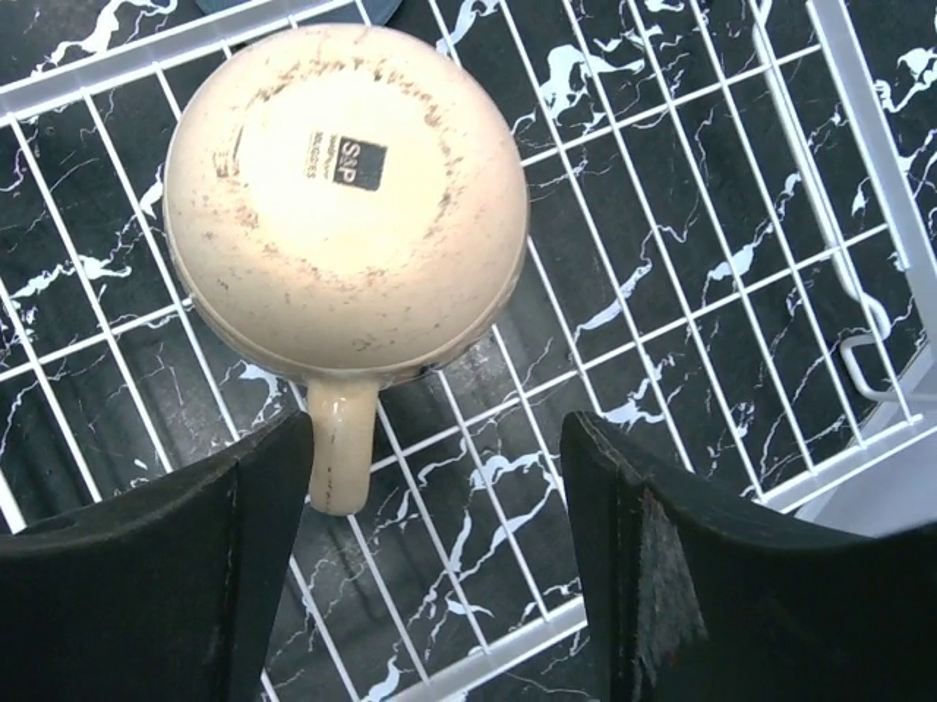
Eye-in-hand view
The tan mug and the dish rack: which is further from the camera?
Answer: The dish rack.
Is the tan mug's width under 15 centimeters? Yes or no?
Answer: Yes.
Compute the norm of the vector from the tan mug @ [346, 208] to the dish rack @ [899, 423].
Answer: Around 28.1 centimeters.
